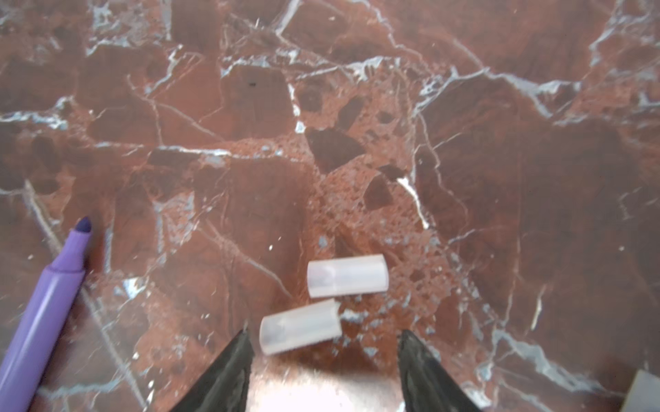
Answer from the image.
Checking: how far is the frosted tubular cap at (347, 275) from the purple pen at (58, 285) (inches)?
Somewhere around 5.7 inches.
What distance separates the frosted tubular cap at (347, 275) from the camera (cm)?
It's roughly 10.9 centimetres from the lens.
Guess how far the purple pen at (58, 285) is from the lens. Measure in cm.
Approximately 11.6 centimetres.
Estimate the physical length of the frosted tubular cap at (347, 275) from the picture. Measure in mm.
I'd guess 38 millimetres.
